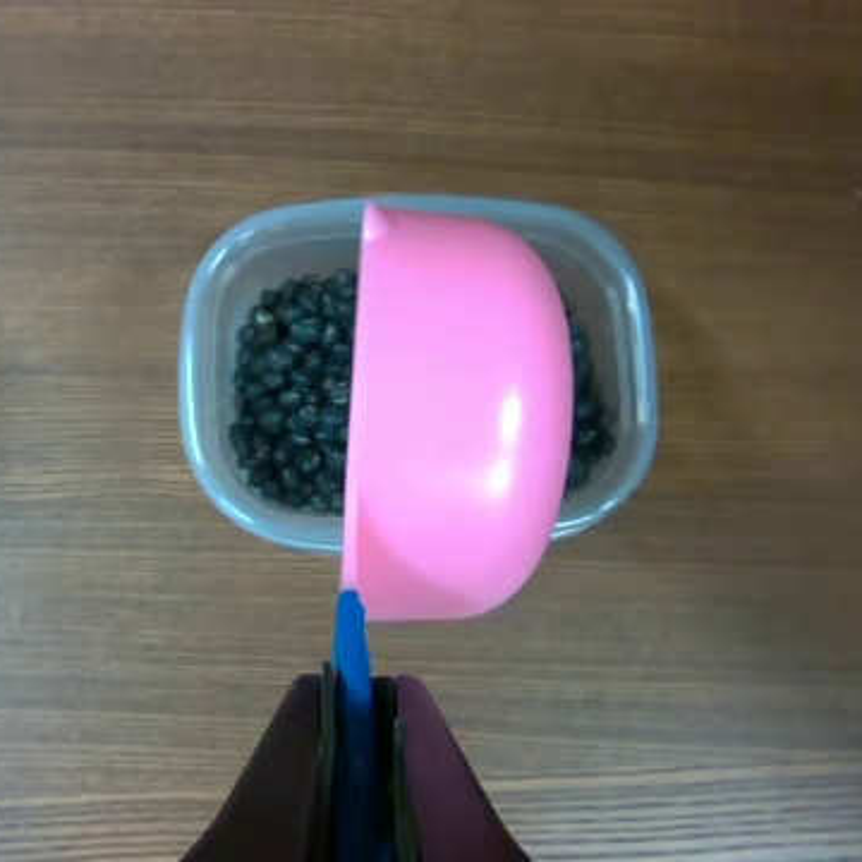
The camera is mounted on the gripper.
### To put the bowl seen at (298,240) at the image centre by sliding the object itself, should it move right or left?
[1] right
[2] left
[1] right

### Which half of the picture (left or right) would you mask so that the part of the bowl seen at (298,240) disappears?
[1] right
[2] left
[2] left

